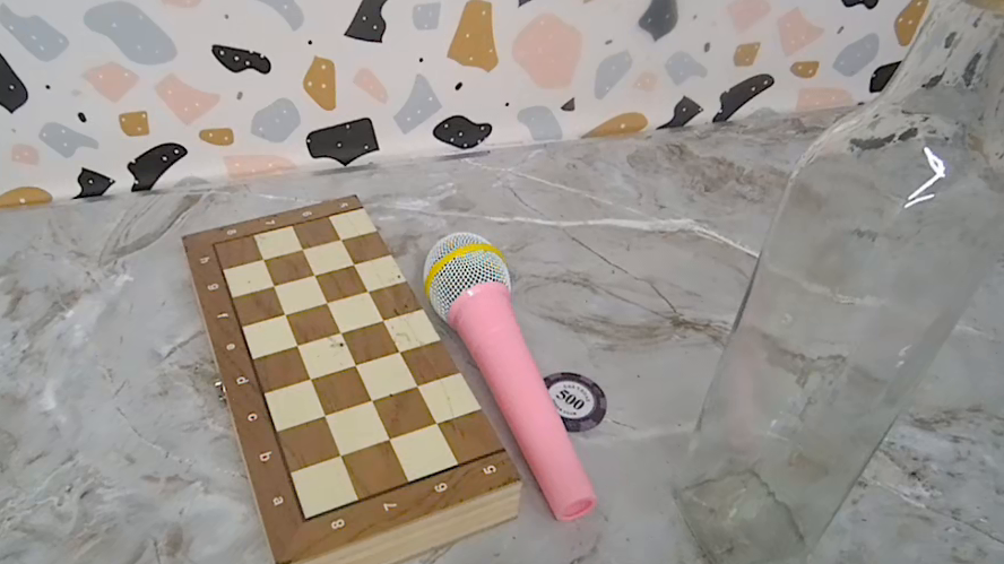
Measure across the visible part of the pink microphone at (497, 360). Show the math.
Actual span ≈ 16.5 cm
Edge pixels: (448, 235), (559, 518)
Span in pixels = sqrt((559 - 448)^2 + (518 - 235)^2) = 304 px
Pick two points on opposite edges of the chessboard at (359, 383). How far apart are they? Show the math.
Actual span ≈ 11.9 cm
Edge pixels: (232, 421), (452, 356)
Span in pixels = sqrt((452 - 232)^2 + (421 - 356)^2) = 229 px
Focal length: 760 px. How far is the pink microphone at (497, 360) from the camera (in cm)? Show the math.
Depth = focal length * actual span / span in pixels = 760 * 16.5 / 304 = 41.2 cm
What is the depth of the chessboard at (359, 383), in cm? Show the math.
Depth = focal length * actual span / span in pixels = 760 * 11.9 / 229 = 39.5 cm
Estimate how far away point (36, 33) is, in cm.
52.1
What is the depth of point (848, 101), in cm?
67.9
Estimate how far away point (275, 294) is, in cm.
44.8
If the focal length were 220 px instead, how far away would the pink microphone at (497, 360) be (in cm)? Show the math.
Depth = focal length * actual span / span in pixels = 220 * 16.5 / 304 = 11.9 cm
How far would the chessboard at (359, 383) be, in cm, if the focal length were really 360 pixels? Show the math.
Depth = focal length * actual span / span in pixels = 360 * 11.9 / 229 = 18.7 cm
